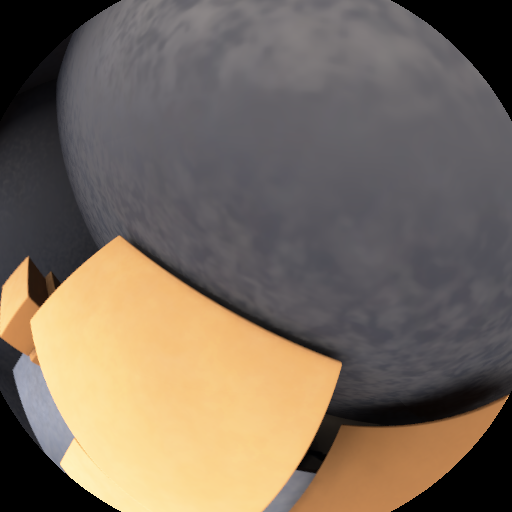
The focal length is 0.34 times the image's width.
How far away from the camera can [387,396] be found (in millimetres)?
296

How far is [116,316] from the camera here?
235 millimetres

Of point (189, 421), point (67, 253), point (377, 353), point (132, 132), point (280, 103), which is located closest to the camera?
point (280, 103)

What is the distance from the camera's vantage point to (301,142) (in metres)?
0.107

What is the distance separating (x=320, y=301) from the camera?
7.79 inches

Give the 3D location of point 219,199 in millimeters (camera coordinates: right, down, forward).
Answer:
(-40, -61, 179)

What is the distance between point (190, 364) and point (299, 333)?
18.1cm

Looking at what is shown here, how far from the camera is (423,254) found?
10.1 centimetres

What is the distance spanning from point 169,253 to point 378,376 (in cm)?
52.0

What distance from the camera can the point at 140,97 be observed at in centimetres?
12.8

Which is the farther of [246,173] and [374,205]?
[246,173]

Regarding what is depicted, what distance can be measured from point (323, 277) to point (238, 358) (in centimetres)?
16.7

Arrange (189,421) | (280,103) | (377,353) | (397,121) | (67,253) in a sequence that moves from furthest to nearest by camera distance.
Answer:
(67,253), (377,353), (189,421), (280,103), (397,121)

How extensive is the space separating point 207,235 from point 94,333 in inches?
11.31

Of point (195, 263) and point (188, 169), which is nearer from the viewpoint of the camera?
point (188, 169)

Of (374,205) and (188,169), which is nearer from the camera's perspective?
(374,205)

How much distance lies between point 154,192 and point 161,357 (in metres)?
0.255

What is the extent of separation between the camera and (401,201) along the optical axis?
0.306 ft

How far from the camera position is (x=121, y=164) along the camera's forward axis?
235mm

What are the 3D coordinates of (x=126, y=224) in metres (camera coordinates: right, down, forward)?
(-0.355, -0.086, 0.381)

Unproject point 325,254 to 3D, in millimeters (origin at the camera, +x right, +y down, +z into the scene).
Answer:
(66, -1, 157)

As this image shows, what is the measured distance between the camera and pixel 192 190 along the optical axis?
0.624ft

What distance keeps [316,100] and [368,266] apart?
0.477ft
